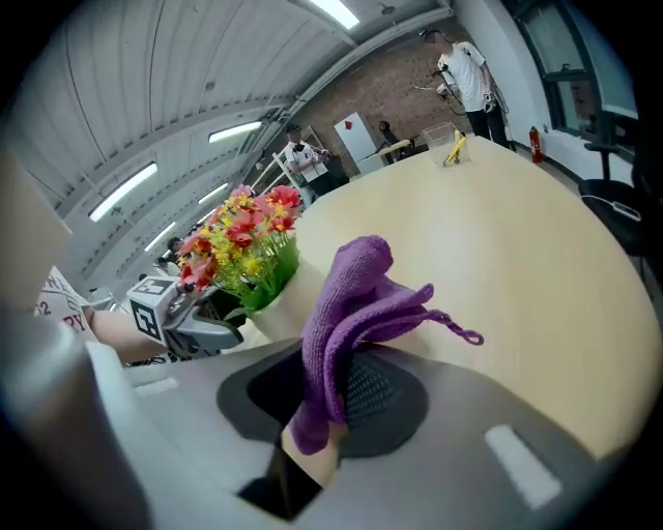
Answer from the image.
Which one is deeper in the image, point 294,117 or point 437,180?
Point 294,117.
What is the depth value of point 467,226?
Roughly 7.3 inches.
Is point 432,160 out past 9 inches from the camera? (yes/no)
Yes.
Which one's further back, point 396,175 or point 366,139?
Point 366,139.
Let me check the distance from point 437,180 to point 432,160.
Roughly 8.8 inches.
Report the depth value at point 231,144.
Roughly 126.4 inches.
I need the actual distance from point 396,175 to point 366,139, not the on-screen one.
Roughly 111.5 inches.
